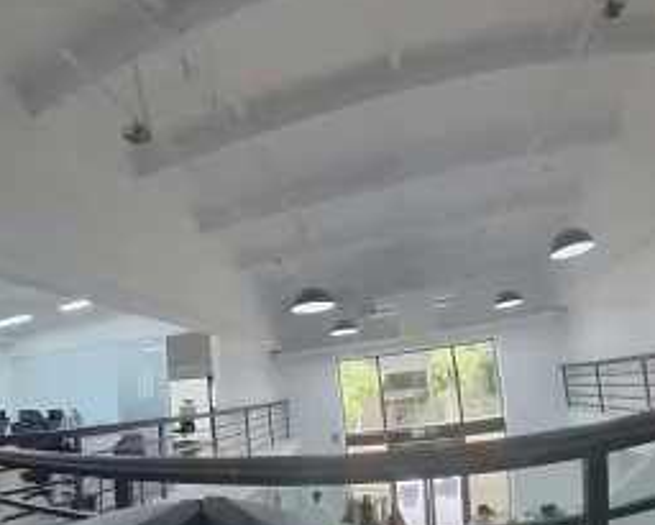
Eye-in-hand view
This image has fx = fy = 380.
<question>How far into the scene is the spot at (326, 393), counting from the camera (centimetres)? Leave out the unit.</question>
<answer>715.3</answer>
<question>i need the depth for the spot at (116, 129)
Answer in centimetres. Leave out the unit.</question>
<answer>333.4</answer>
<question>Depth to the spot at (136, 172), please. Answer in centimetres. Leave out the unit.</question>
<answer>392.9</answer>
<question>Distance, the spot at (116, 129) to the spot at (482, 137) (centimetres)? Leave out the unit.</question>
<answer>402.5</answer>
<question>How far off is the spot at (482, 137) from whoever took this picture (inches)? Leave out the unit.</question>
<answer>182.5</answer>
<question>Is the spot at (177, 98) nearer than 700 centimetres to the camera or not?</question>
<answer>yep</answer>
